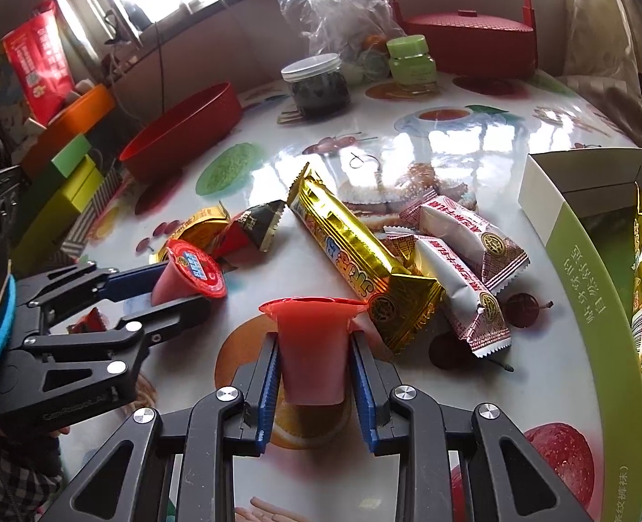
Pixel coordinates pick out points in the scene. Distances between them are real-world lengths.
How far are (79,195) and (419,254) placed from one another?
53.8 centimetres

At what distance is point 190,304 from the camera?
0.140 m

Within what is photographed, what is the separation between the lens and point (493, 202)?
0.495ft

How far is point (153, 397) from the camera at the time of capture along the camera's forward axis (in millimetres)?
142

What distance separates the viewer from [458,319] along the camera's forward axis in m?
0.104

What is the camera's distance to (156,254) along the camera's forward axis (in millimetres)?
213

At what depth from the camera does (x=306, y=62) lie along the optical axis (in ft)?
0.896

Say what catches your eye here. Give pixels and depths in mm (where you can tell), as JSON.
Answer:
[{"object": "green-and-white box", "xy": [587, 285]}, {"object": "long gold bar", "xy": [359, 253], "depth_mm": 131}, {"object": "red jelly cup", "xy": [312, 345], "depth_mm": 103}]

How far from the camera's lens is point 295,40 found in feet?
1.364

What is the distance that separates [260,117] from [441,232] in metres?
0.319

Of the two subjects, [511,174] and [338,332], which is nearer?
[338,332]

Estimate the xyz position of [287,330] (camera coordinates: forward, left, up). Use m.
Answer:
(0.106, 0.013, -0.027)

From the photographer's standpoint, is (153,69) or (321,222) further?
(153,69)

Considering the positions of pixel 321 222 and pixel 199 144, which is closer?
pixel 321 222

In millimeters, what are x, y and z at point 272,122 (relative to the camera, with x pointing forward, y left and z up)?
(322, 61, 177)

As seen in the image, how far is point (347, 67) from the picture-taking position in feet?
1.008

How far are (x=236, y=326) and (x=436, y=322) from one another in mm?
109

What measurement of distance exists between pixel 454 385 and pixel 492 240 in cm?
6.7
